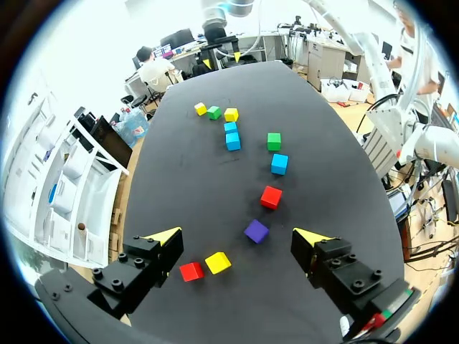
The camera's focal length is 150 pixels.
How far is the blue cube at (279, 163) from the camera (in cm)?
32.5
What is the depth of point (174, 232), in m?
0.096
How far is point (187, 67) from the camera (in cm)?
235.5
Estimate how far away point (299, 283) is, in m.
0.196
